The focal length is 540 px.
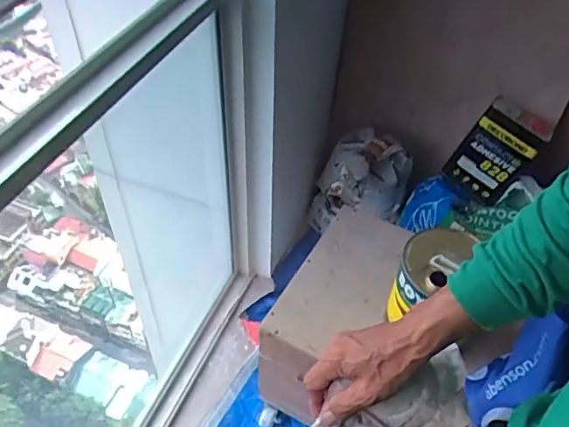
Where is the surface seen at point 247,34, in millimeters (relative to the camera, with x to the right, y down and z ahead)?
(-72, -351, 1068)

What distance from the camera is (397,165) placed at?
1452 millimetres

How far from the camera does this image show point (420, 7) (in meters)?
1.324

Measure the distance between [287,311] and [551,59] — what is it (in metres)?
0.859

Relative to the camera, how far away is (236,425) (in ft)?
4.323

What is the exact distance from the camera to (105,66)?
0.714 metres

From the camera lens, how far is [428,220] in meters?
1.404

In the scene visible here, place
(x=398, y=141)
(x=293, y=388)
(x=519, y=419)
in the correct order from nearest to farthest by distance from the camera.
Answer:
(x=519, y=419)
(x=293, y=388)
(x=398, y=141)

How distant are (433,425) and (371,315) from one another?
557 mm

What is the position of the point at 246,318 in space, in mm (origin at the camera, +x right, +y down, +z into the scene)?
(-107, 292, 1519)

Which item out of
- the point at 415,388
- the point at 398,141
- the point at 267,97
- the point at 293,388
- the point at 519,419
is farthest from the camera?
the point at 398,141

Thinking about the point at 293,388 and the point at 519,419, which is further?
the point at 293,388

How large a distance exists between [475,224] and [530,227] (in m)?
0.949

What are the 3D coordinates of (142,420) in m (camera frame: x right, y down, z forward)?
(-0.339, 0.494, 1.300)

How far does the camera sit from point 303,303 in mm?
1089

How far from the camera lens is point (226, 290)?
1.515m

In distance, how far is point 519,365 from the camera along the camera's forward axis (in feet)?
2.817

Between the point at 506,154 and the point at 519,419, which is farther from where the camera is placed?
the point at 506,154

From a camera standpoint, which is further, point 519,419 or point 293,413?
point 293,413

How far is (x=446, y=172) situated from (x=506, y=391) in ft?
2.404

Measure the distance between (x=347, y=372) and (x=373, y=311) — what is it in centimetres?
59.8

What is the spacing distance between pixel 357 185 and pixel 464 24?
486 mm

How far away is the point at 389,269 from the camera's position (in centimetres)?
118.2
